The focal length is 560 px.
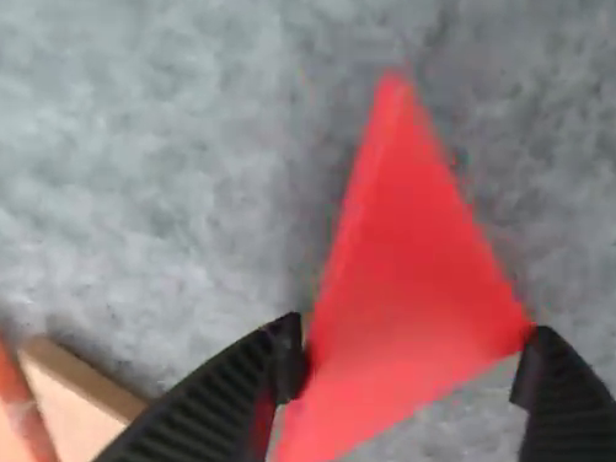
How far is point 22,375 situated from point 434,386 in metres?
0.097

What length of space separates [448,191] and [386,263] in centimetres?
1.8

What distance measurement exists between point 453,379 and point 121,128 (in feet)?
0.275

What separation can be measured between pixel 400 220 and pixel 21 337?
9.3 centimetres

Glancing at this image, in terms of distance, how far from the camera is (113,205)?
0.380 feet

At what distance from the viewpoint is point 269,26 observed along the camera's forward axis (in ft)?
0.323

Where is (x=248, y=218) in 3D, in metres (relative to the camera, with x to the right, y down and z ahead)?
(-0.012, -0.003, 0.114)

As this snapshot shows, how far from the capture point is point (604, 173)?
10.5 cm

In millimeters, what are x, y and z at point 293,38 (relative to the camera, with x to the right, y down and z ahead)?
(-3, -34, 99)

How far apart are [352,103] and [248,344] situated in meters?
0.050

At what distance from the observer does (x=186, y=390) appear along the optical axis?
0.097 metres

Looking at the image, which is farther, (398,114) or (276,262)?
(276,262)

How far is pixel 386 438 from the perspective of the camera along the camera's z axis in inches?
5.35

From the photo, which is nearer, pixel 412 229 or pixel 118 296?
pixel 412 229

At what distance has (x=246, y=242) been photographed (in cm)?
11.6

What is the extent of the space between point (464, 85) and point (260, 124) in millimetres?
38

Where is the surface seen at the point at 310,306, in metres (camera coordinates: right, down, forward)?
(0.001, 0.017, 0.122)

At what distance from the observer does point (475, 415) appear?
0.428 feet

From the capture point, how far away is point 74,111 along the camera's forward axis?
10.8 cm

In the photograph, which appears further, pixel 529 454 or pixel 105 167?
pixel 105 167

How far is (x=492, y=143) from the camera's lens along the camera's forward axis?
104 millimetres
